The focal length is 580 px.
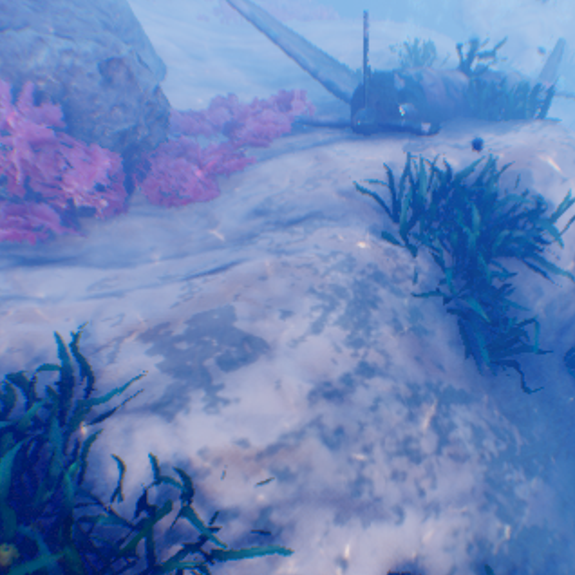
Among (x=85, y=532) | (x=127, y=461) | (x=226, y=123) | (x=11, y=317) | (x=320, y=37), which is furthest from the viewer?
(x=320, y=37)

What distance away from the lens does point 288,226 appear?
874 cm

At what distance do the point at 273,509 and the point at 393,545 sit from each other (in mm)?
1322

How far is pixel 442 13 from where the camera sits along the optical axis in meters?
32.1

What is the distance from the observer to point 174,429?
5958mm

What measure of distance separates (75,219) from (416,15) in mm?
27490

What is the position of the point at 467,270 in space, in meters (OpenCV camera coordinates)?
(2.52, -0.21, 7.83)

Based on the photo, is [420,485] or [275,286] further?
[275,286]

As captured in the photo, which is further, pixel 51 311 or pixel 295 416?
pixel 51 311

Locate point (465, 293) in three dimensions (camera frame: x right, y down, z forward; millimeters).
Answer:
(2618, 116, 8181)

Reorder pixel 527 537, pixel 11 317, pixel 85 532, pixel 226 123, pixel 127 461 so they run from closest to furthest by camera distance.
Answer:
pixel 85 532 → pixel 127 461 → pixel 527 537 → pixel 11 317 → pixel 226 123

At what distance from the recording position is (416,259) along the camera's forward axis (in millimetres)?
8280

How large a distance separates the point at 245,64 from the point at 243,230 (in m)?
12.5

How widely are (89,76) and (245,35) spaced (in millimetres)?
13391

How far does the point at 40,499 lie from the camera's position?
529 centimetres

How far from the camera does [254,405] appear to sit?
20.1 ft

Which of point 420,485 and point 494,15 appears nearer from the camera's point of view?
point 420,485

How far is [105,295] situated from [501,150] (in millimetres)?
6881

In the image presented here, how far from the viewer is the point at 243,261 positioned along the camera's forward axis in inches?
317

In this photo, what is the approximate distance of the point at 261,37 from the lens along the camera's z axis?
22330 millimetres

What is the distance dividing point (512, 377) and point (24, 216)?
7.61m

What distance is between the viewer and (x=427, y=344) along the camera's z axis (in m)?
7.33

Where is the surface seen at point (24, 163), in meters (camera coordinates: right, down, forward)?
(-3.73, -1.71, 9.41)
